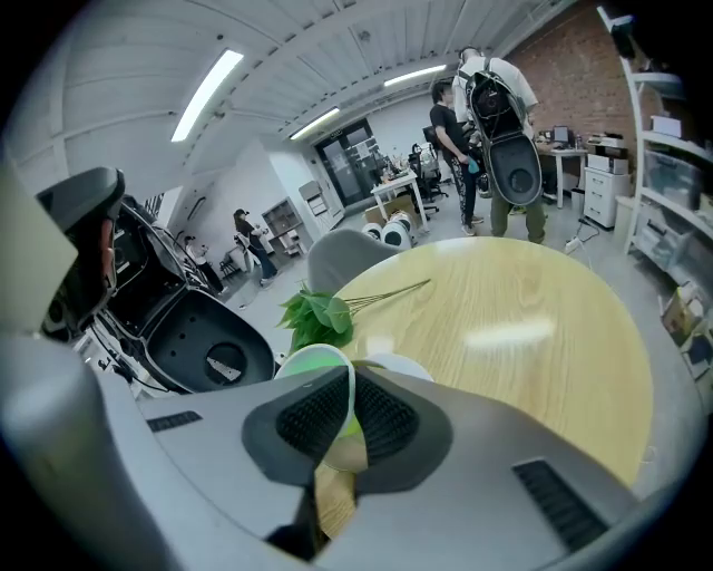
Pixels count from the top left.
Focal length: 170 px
Query: Need the farther of pixel 452,380 and pixel 255,154 from the camera.
Result: pixel 255,154
Query: Camera-to-pixel 471,319 range (feet)?
Result: 0.7 ft
Query: Kindly provide the distance between pixel 285,158 and pixel 452,380. Use feet.
Result: 15.6 ft
Query: How far does the camera sit from pixel 389,136 (feet)?
Result: 13.0 ft
Query: From where this photo was taken, how far away is pixel 484,294 (feet)?
Result: 0.8 ft
Query: Are the camera and pixel 285,158 separated by more than 6 ft? (Y/N)
Result: Y
Query: Pixel 262,158 — depth (feet)?
Result: 9.4 ft
